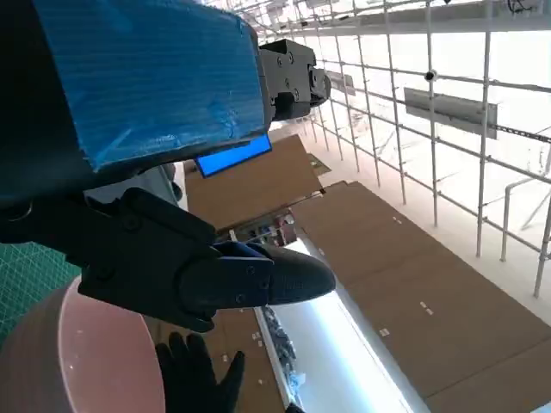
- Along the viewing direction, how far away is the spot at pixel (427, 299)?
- 2.54 metres
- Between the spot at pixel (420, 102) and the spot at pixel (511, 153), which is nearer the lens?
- The spot at pixel (511, 153)
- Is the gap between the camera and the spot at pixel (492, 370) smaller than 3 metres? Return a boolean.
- True
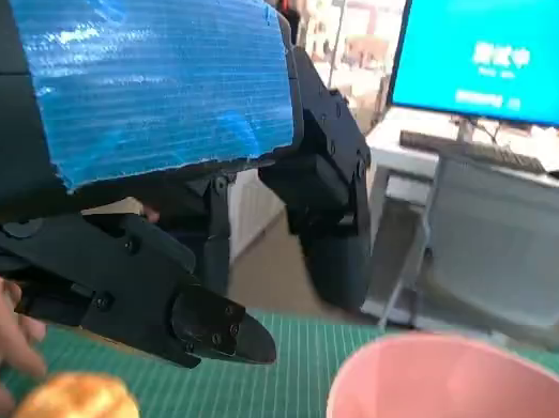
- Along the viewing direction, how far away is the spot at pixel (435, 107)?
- 1.29 metres
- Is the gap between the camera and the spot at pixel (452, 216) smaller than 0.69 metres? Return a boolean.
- False
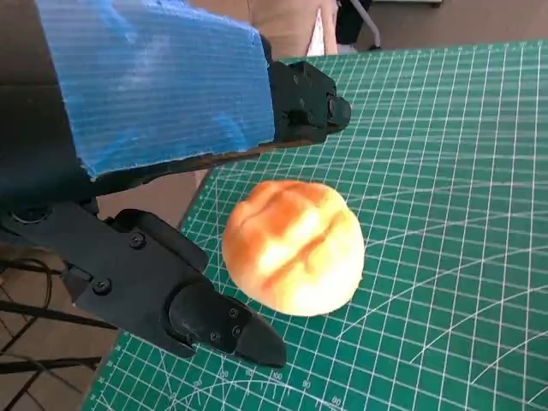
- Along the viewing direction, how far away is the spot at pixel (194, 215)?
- 0.25 metres
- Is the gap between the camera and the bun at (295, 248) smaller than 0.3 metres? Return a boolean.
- True
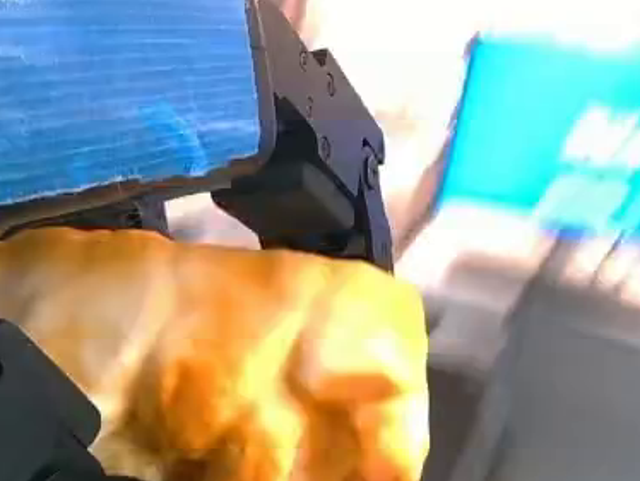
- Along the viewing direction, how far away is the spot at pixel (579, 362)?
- 1.06 metres
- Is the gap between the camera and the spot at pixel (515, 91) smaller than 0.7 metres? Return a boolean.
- False
